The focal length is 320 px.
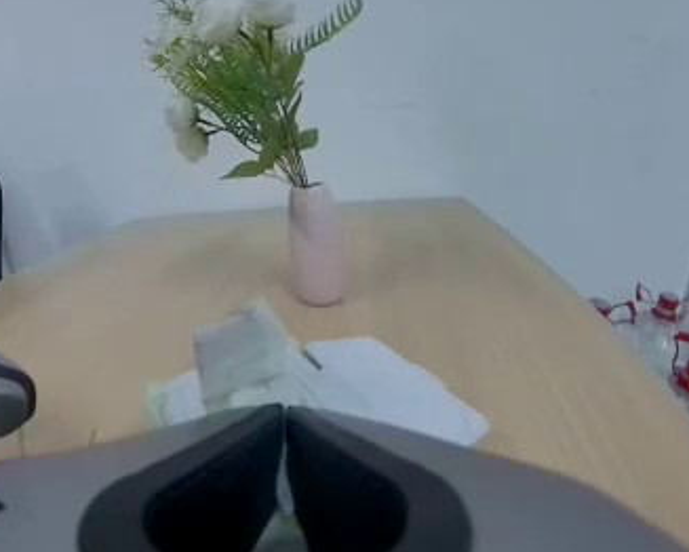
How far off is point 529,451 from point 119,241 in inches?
32.28

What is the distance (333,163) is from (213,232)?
353 millimetres

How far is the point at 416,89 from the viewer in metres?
0.692

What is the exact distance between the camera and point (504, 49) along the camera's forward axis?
633mm

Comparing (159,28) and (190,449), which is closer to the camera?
(190,449)

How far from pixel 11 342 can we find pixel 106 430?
0.814 ft

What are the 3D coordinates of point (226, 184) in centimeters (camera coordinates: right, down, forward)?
(-32.8, -25.7, 82.7)

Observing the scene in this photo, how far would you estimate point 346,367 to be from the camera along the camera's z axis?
168 millimetres

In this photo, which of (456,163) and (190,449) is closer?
(190,449)

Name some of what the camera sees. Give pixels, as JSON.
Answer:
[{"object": "wet wipe", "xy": [253, 346]}]

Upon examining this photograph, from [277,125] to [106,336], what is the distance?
285 mm

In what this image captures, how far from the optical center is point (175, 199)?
0.854 meters

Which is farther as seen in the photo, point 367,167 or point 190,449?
point 367,167

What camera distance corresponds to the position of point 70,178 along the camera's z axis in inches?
33.23

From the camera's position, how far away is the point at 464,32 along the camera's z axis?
2.053ft

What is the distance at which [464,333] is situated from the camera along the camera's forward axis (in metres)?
0.278

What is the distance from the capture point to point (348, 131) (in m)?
0.745

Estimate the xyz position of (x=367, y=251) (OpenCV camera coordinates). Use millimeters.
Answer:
(35, -36, 474)
